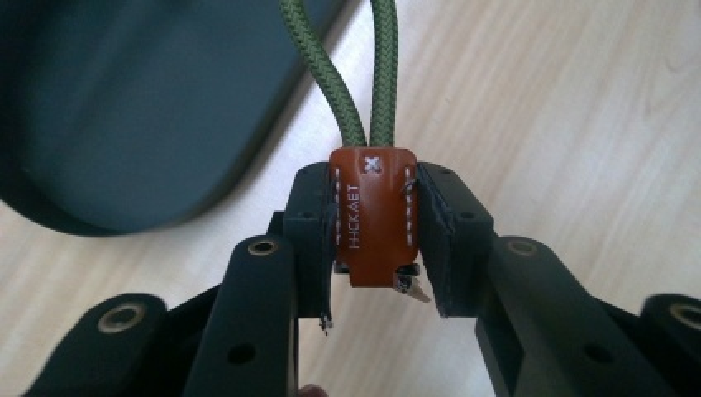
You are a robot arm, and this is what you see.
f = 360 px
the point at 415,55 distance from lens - 21 cm.
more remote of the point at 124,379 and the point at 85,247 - The point at 85,247.
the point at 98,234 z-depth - 18 cm.
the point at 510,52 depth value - 21 cm.
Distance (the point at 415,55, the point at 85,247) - 22 cm.
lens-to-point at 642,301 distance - 20 cm.
